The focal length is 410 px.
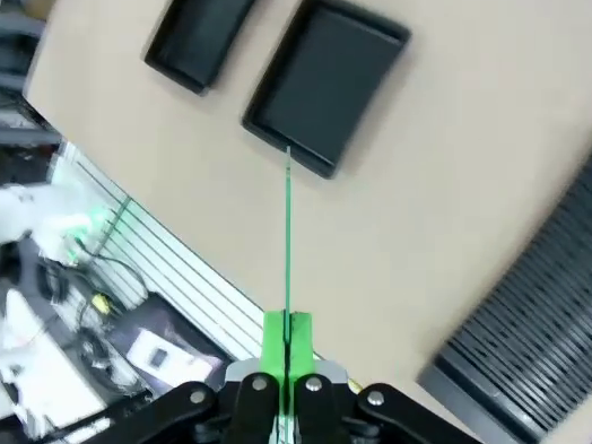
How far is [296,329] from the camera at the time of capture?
0.134 metres

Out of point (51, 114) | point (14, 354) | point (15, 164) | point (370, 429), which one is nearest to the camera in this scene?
point (370, 429)

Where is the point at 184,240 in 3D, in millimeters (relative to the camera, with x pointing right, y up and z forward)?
(-161, -26, 569)

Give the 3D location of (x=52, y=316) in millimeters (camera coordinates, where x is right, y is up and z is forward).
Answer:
(-713, -278, 1011)

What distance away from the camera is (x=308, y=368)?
117mm

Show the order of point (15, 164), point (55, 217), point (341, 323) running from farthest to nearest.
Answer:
point (15, 164), point (55, 217), point (341, 323)

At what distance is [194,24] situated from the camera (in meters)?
0.527

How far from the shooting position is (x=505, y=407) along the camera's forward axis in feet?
1.240

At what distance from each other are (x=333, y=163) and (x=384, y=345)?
223 mm

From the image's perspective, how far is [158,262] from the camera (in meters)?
0.780

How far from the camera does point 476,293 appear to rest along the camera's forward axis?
0.413 metres

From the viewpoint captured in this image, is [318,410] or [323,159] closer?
[318,410]

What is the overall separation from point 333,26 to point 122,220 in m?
0.599

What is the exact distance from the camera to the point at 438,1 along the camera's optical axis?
1.289ft

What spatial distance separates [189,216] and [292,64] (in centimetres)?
25.4

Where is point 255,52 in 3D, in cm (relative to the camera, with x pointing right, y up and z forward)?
(-5.1, 22.2, 49.5)

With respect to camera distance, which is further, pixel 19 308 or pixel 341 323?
pixel 19 308

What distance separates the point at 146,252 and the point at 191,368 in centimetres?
25.7

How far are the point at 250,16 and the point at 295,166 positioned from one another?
217mm

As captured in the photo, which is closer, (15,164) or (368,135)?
(368,135)

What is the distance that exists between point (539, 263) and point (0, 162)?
8.291ft

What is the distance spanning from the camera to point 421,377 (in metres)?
0.400

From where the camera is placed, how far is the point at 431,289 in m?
0.435
